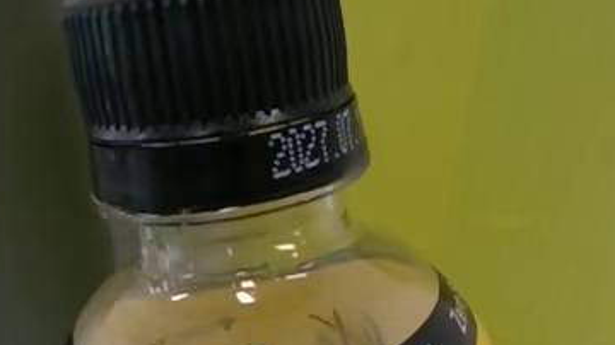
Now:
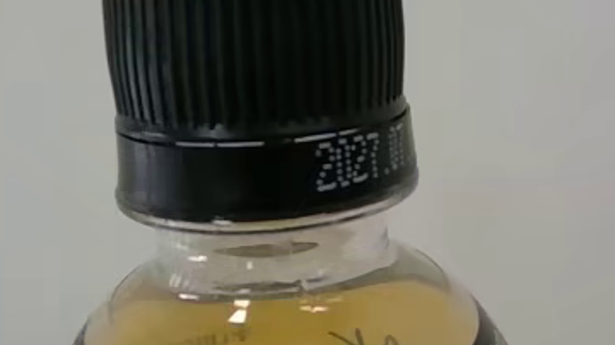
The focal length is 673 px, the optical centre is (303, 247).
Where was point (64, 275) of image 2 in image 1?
out of view
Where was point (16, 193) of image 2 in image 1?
out of view
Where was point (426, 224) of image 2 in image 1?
out of view
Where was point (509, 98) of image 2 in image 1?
out of view
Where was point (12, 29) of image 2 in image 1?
out of view
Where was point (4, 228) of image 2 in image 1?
out of view
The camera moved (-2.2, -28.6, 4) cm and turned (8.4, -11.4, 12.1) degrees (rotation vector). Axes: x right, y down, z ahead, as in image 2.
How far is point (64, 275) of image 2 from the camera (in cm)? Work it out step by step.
Match in image 1: out of view, so can't triangulate
Depth ≈ 31.2 cm
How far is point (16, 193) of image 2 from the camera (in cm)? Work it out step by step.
Match in image 1: out of view, so can't triangulate
Depth ≈ 30.5 cm
